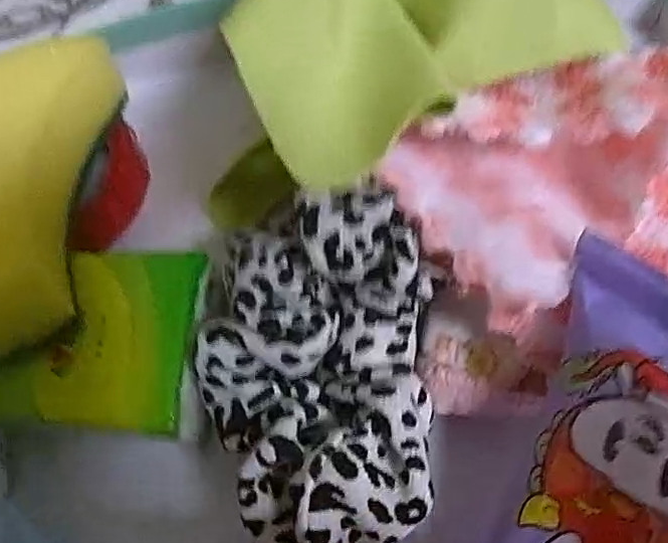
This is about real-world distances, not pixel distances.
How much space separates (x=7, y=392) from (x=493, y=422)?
0.423ft

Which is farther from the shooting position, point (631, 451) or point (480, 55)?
point (480, 55)

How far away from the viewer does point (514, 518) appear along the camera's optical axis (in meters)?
0.115

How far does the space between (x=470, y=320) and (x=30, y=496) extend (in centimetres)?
13.4

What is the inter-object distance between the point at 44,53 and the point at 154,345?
96 mm

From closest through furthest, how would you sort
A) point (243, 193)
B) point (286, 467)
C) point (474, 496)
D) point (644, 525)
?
point (644, 525), point (286, 467), point (474, 496), point (243, 193)

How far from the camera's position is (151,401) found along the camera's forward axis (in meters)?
0.139

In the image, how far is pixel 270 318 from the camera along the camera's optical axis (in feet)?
0.447

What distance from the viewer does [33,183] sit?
0.141m

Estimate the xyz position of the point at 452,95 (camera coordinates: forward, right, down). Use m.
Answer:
(0.117, 0.022, -0.035)

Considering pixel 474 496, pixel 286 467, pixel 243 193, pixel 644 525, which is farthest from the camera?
pixel 243 193

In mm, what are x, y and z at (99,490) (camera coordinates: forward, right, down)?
(157, -67, 58)

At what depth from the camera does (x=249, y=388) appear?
136mm

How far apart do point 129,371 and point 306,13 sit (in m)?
0.089

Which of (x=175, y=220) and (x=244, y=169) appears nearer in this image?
(x=244, y=169)

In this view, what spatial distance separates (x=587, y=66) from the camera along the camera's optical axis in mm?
131

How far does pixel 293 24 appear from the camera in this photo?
0.118 metres

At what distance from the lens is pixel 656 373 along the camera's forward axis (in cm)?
9.8

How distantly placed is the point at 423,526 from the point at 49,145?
0.138 m

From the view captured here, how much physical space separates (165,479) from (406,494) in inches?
2.87

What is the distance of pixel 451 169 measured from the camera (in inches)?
5.26

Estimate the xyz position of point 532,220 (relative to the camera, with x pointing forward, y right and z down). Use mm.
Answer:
(127, 41, -12)
